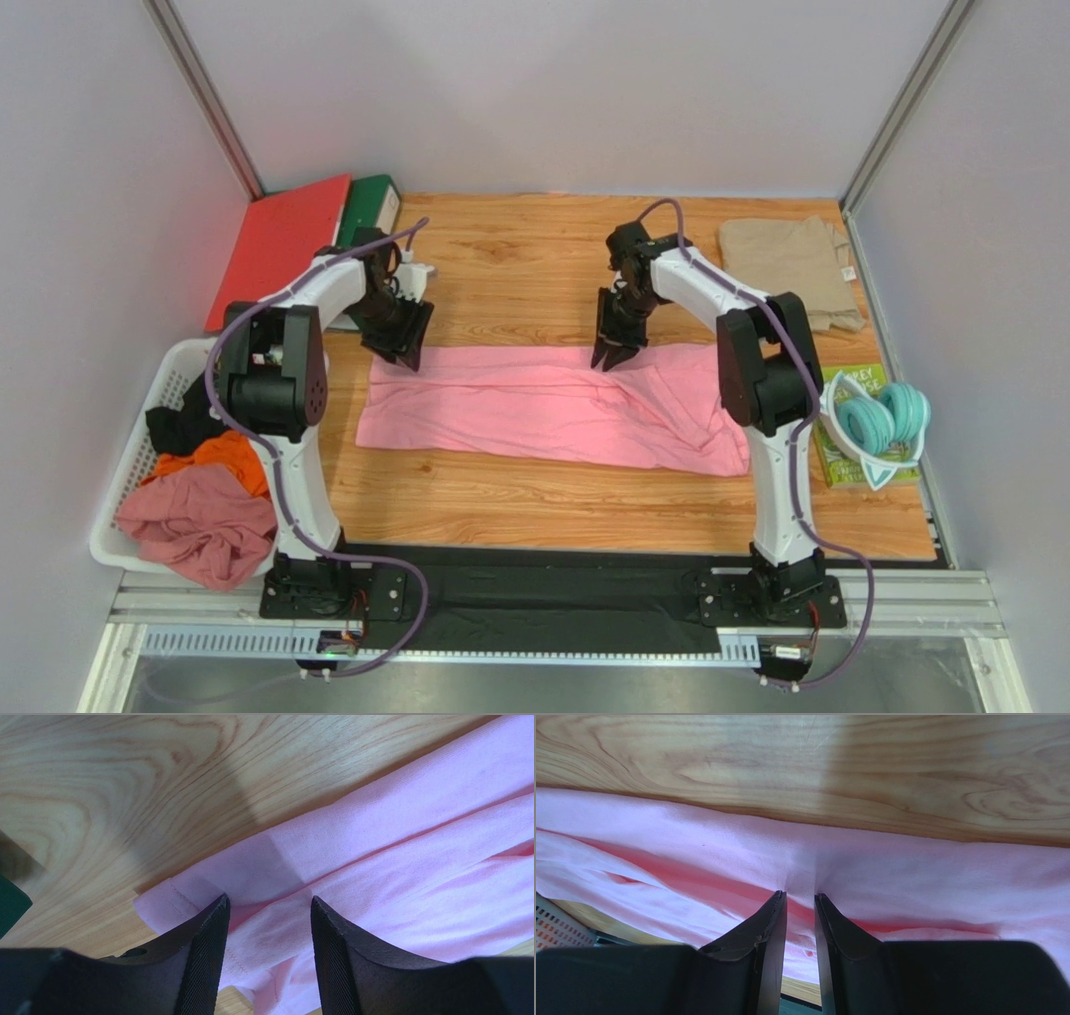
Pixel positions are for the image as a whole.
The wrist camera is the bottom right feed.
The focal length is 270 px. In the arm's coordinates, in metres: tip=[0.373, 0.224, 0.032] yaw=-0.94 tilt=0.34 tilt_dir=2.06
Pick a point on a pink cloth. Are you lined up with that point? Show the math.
Pink cloth: pixel (911, 871)
Going straight down, the gripper lands at: (802, 885)
Offset right in the picture ≈ 0.052 m
Offset up in the picture ≈ 0.029 m
Picture right, in the arm's axes = (cos(yaw), sin(yaw)) = (cos(-0.94), sin(-0.94)) = (0.590, -0.808)
Picture up, in the arm's axes = (-sin(yaw), cos(yaw)) = (0.808, 0.590)
Move = offset right × picture right + offset up × picture up = 0.052 × (0.590, -0.808) + 0.029 × (0.808, 0.590) = (0.054, -0.025) m
Target = tip + move = (0.373, 0.224) + (0.054, -0.025) = (0.427, 0.199) m
Distance to move = √(0.054² + (-0.025)²) = 0.060 m
Lined up (within 0.02 m)? 0.060 ≥ 0.02, so no
